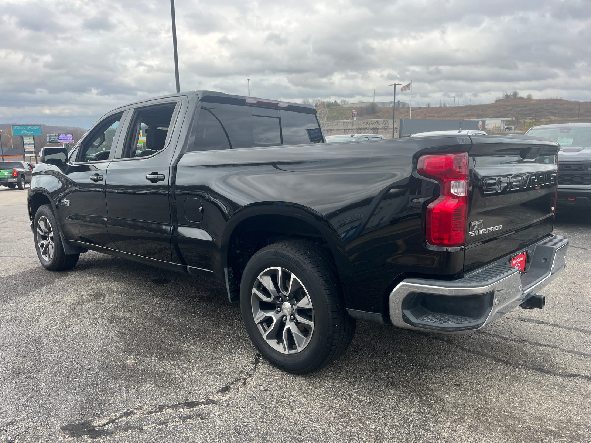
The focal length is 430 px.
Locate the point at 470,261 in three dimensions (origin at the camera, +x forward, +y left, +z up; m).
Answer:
(2.26, -0.93, -0.21)

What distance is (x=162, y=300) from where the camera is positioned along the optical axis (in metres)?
4.29

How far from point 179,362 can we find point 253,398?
718 mm

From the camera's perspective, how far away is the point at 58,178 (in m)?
4.78

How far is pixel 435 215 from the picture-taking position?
2129 mm

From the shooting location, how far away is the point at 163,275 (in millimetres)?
5164

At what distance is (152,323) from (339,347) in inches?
73.8

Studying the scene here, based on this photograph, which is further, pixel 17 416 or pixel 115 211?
pixel 115 211

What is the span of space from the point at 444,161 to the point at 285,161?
998 mm

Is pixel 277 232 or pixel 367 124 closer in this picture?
pixel 277 232

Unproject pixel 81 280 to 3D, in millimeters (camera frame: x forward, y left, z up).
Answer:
(4957, 2478, -687)

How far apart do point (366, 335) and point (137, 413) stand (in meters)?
1.79

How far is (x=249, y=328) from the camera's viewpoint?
118 inches

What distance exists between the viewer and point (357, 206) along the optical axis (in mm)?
2359

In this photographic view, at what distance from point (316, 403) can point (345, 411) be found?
0.60 feet

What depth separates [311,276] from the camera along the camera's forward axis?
8.36 feet

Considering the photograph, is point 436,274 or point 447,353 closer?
point 436,274

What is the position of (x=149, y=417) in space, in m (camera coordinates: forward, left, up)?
(2.37, 0.81, -1.08)

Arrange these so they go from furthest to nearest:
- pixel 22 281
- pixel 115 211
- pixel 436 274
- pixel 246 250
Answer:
pixel 22 281 → pixel 115 211 → pixel 246 250 → pixel 436 274

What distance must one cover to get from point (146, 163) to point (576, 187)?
22.8 ft

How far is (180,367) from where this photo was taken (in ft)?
9.55

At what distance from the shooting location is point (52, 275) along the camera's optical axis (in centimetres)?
519

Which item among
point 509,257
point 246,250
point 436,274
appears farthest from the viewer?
point 246,250
